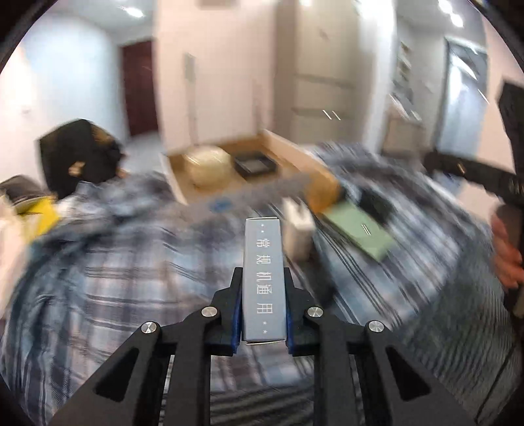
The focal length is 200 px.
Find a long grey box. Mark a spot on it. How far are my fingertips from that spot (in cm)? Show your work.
Where the fingertips would meet: pixel (261, 273), depth ~ 13.1 cm
Long grey box: pixel (262, 275), depth ~ 9.3 cm
Ahead = object depth - fingertip depth = 9.3 - 13.1 = -3.8 cm
Right of the fingertips ~ 0.1 cm
Down from the fingertips ~ -0.9 cm
Straight-line distance = sqrt(ahead**2 + right**2 + down**2) = sqrt((-3.8)**2 + 0.1**2 + (-0.9)**2) = 3.9 cm
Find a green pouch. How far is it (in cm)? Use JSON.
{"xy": [352, 221], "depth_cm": 26.2}
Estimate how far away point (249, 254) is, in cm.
10.1
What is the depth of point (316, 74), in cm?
103.5
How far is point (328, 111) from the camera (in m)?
1.23
